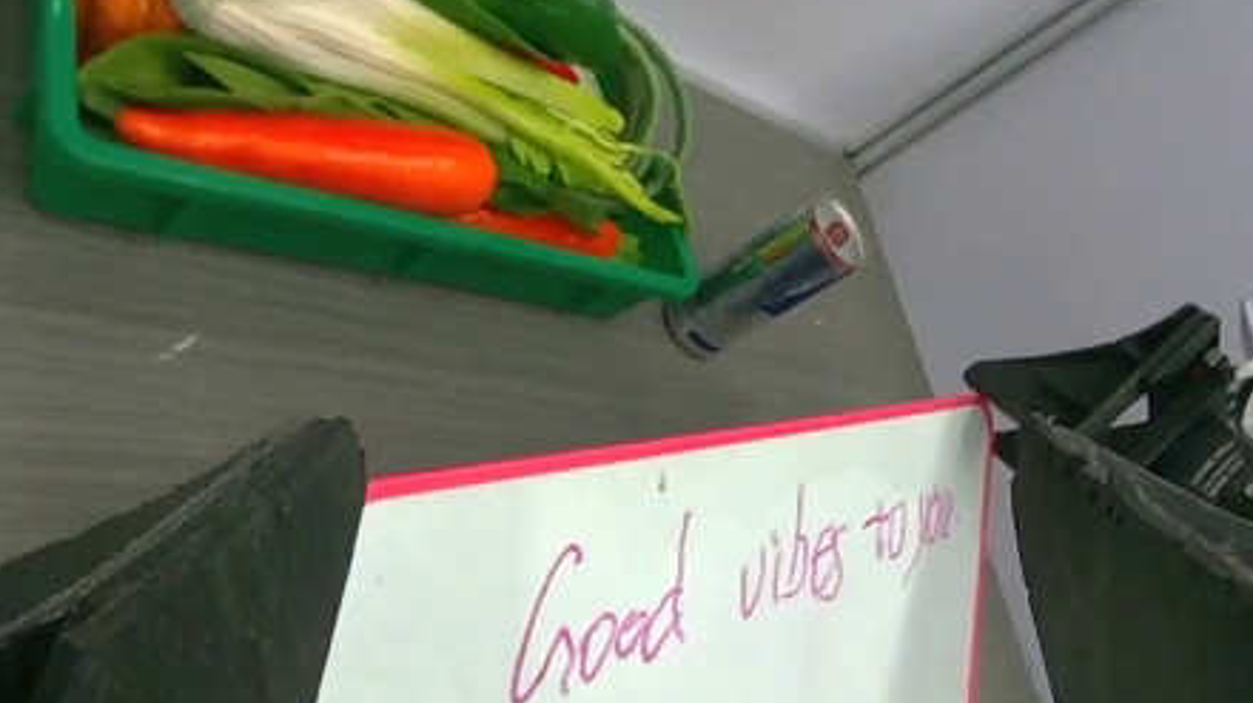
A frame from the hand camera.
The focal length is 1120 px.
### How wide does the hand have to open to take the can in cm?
4.9 centimetres

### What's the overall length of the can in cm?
13.9 centimetres

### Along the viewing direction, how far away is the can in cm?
68.4 centimetres

